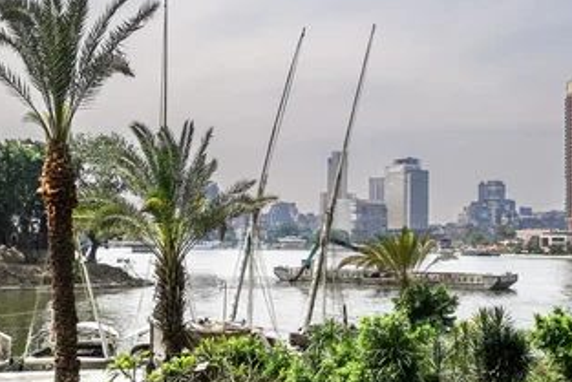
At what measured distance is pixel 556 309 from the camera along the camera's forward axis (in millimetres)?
15797

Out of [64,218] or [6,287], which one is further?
[6,287]

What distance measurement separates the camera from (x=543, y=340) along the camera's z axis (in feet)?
50.0

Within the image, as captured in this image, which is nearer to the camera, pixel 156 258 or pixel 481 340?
pixel 481 340

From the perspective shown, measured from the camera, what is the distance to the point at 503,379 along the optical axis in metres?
13.9

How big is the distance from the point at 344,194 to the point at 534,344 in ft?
56.6

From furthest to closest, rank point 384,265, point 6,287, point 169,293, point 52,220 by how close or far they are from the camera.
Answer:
1. point 6,287
2. point 384,265
3. point 169,293
4. point 52,220

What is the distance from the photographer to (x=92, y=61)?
45.4ft

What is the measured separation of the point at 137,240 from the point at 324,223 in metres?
9.95

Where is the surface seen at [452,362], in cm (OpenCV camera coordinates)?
(300, 311, 1467)

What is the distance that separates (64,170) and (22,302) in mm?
50191

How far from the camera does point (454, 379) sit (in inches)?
560

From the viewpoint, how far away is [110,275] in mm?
78593

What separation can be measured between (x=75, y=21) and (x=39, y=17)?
58 cm

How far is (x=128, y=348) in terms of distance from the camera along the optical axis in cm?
3322

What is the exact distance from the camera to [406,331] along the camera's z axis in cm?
1326

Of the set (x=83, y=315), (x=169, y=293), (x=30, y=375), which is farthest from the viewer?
(x=83, y=315)

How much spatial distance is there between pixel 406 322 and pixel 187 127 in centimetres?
898

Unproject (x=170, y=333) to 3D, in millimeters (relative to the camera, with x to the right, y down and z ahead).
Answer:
(-2617, 3241, 18369)

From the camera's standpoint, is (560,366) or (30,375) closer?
(560,366)

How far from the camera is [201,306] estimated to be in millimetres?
63069

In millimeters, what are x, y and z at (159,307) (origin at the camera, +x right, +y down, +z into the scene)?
(-2921, 2712, 18739)

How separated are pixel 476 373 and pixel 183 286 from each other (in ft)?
23.7
